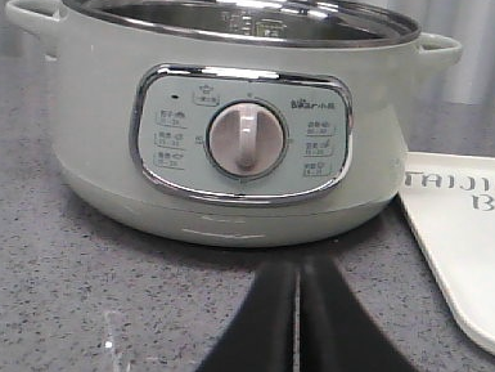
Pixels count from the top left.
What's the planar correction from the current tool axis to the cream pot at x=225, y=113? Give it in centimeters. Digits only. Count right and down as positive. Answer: -3.0, 3.2
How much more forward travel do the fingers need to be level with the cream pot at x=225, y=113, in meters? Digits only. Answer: 0.202
